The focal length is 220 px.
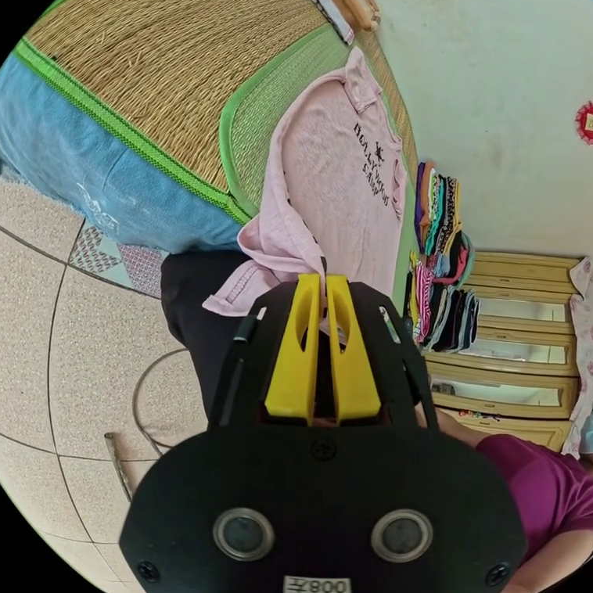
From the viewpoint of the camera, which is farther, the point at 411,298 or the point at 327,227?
the point at 411,298

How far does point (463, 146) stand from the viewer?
98.0cm

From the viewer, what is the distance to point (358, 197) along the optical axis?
0.549m

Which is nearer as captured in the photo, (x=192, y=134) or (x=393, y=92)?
(x=192, y=134)

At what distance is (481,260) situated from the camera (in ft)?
6.390

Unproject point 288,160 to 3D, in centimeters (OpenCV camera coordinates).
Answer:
(-1.8, -22.1, 31.8)

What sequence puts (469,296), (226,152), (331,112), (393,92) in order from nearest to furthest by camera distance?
(226,152)
(331,112)
(393,92)
(469,296)

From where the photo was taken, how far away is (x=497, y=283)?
176.7cm

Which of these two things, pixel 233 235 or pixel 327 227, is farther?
pixel 327 227

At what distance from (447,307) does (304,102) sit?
1.870 metres

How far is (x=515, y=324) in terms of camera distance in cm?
158.7

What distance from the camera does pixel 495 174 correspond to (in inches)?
40.72

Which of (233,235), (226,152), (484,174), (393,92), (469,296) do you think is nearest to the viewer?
(226,152)

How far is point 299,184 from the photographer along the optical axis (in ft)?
1.146

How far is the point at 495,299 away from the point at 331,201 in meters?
2.507

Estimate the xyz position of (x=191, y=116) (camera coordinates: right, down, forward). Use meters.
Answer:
(-0.131, -0.204, 0.187)

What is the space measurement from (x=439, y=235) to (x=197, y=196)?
1475 mm

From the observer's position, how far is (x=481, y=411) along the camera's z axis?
61.43 inches

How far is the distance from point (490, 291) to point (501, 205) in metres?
0.992

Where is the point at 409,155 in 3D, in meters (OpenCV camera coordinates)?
(0.659, -0.845, 1.022)

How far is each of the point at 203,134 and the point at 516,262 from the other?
9.862 ft

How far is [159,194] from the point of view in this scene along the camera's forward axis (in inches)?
8.29

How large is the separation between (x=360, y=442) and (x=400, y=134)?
4.252 ft
